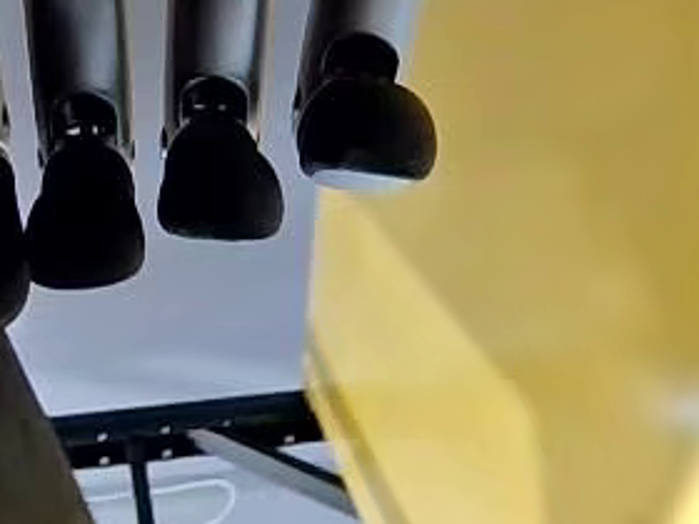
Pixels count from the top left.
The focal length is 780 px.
Question: Length of the straight line joining the spot at (8, 415) and the spot at (56, 16)? Measure in inches. Return JSON.
Answer: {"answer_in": 2.9}

Question: So how far is the spot at (13, 450) from the spot at (647, 263)? Measure in inches. Return JSON.
Answer: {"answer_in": 10.0}

Question: Which is further off, the spot at (8, 415) or the spot at (106, 140)? Return JSON.
Answer: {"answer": "spot at (106, 140)"}

Question: Check whether the distance from the camera to the spot at (56, 16) exceeds 8 inches. Return JSON.
Answer: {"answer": false}

Question: Distance from the spot at (375, 170) to the spot at (106, 140)? Measure in inches. Return JSON.
Answer: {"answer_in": 1.8}

Question: Check whether the distance from the camera to the spot at (13, 450) is below 3.7 inches. Return JSON.
Answer: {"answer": true}

Question: Say whether the spot at (375, 170) sits closer to the lens than the spot at (647, 263) does. Return JSON.
Answer: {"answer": true}

